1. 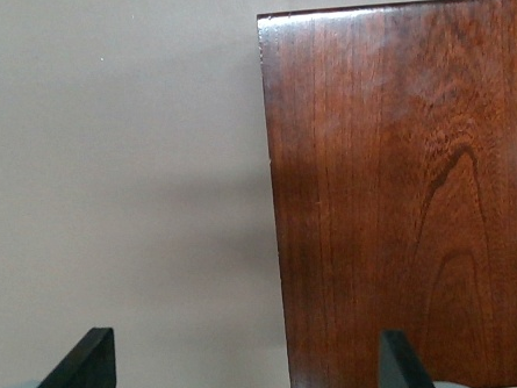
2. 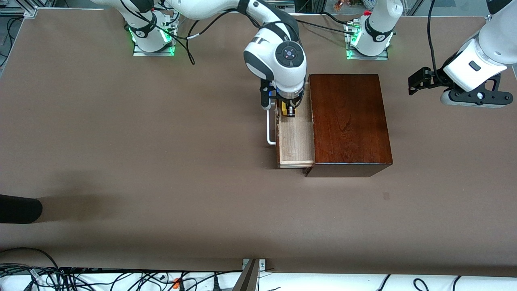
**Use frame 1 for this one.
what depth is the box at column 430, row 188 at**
36.3cm.

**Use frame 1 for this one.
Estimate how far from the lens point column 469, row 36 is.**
33.0cm.

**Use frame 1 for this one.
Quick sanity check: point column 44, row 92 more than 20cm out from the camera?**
Yes.

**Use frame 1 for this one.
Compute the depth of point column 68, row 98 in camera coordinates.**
56.5cm.

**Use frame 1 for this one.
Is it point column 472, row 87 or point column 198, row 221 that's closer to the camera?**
Point column 472, row 87.

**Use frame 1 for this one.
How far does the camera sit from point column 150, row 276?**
62.5cm.

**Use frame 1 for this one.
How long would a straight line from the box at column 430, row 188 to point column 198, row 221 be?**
32.7cm.

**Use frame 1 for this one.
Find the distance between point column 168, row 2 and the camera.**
52.9cm.

